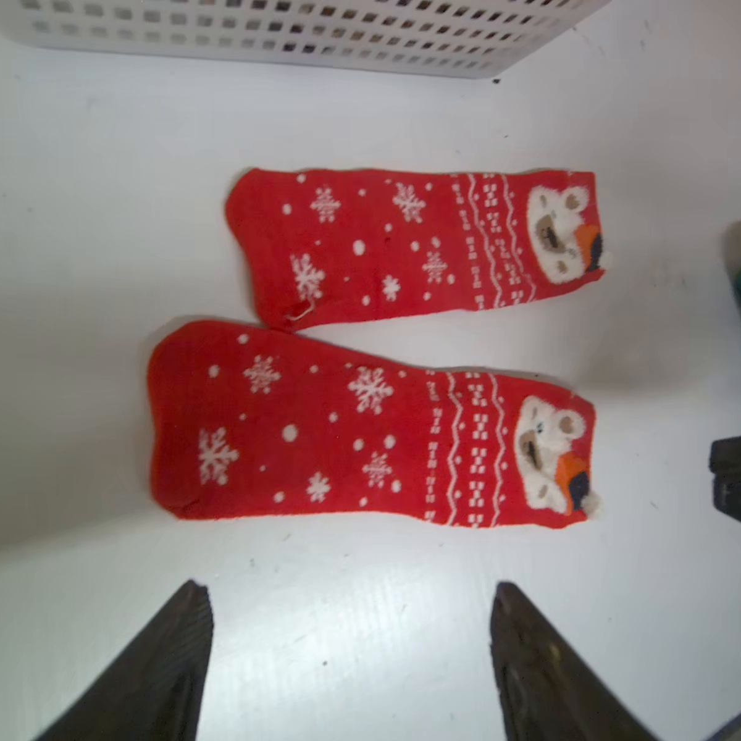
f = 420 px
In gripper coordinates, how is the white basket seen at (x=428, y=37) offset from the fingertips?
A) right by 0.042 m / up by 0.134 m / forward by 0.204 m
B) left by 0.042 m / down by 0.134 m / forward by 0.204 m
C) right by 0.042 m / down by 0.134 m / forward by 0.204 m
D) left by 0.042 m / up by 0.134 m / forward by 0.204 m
A
